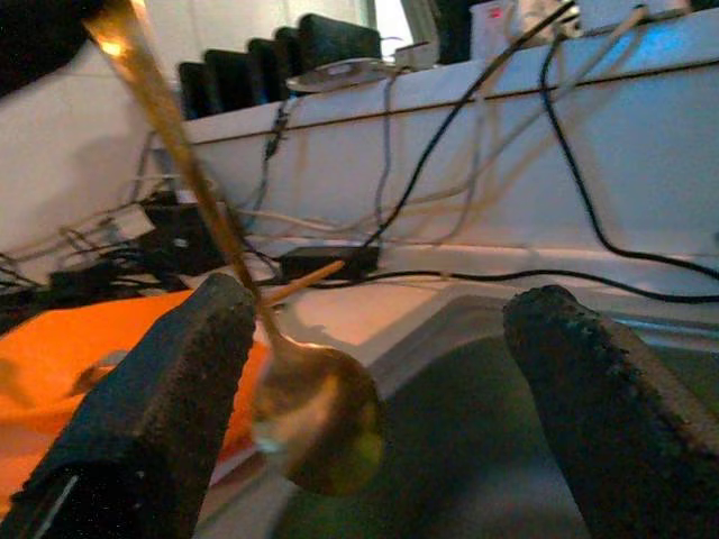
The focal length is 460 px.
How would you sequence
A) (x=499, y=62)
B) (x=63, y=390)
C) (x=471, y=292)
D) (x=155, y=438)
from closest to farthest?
(x=155, y=438)
(x=63, y=390)
(x=499, y=62)
(x=471, y=292)

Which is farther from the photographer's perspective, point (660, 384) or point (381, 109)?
point (381, 109)

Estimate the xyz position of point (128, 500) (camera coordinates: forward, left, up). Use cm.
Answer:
(5.5, 2.8, -2.9)

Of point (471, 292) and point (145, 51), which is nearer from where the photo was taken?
point (145, 51)

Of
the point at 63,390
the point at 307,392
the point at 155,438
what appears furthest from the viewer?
the point at 63,390

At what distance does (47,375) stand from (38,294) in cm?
25.0

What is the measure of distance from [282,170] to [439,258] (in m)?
0.281

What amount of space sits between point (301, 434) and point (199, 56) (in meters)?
0.980

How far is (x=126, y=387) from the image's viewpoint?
2.49 inches

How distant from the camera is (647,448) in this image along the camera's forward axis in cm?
6.1

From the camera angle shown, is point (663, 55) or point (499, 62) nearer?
point (663, 55)

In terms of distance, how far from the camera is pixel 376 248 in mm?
579

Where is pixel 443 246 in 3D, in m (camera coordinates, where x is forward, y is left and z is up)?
(0.544, -0.104, 0.021)

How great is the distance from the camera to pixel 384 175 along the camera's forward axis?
546 mm

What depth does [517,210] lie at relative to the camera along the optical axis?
0.477 m

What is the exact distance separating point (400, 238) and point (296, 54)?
32.2 centimetres

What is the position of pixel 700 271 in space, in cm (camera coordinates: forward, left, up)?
(37.0, -28.6, -0.6)

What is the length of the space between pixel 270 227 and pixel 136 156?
0.318 m

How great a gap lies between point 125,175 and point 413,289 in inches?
23.61

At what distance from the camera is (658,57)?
13.83 inches

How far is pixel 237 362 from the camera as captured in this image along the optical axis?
9.1cm

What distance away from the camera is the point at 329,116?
0.569 metres

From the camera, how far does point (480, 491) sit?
39.6cm
